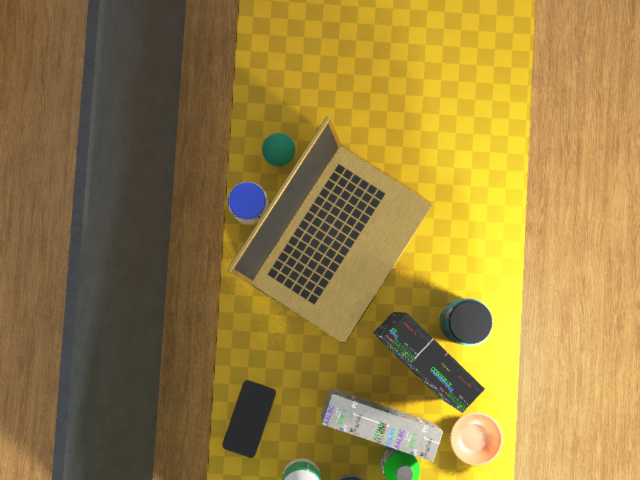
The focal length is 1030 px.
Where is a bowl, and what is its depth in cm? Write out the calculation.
Pixel: (476, 438)
Edges: (477, 412), (477, 464)
Size in the image = 464 - 412 = 52 px
Actual size ≈ 10.1 cm
Distance = focal length · actual size / size in the image = 1030 · 10.1 / 52 = 200.1 cm
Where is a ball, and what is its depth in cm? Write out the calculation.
Pixel: (278, 149)
Edges: (267, 138), (290, 161)
Size in the image = √((290 - 267)² + (161 - 138)²) = 33 px
Actual size ≈ 6.4 cm
Distance = focal length · actual size / size in the image = 1030 · 6.4 / 33 = 199.8 cm
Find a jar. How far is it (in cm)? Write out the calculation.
Pixel: (248, 202)
Edges: (236, 218), (258, 185)
Size in the image = √((258 - 236)² + (218 - 185)²) = 40 px
Actual size ≈ 7.6 cm
Distance = focal length · actual size / size in the image = 1030 · 7.6 / 40 = 195.7 cm
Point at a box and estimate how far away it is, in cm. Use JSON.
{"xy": [429, 360], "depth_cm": 176.9}
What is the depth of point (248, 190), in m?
1.96
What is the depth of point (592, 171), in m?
3.01
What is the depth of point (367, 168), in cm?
205.7
